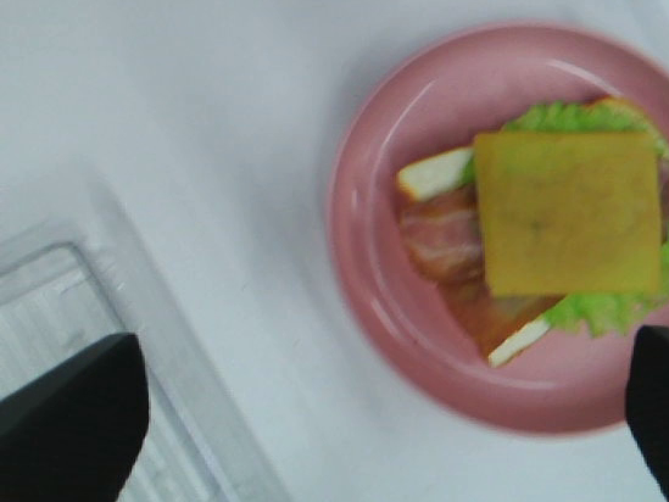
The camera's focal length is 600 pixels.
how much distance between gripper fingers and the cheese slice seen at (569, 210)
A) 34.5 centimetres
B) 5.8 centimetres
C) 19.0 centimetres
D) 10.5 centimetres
C)
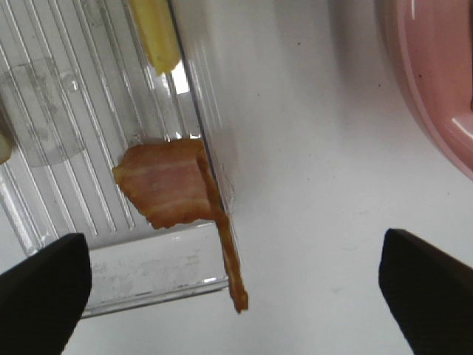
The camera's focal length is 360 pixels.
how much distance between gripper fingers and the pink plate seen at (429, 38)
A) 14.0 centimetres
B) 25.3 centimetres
A)
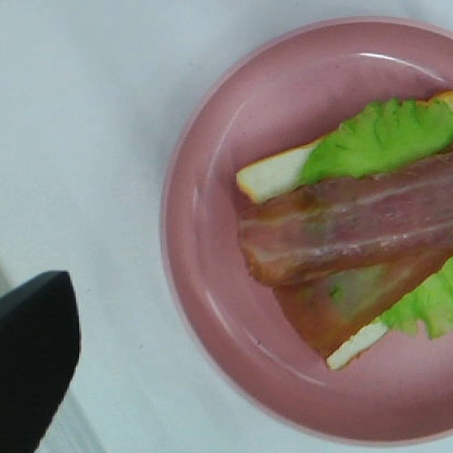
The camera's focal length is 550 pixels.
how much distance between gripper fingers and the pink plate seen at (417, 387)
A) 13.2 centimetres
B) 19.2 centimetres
B)
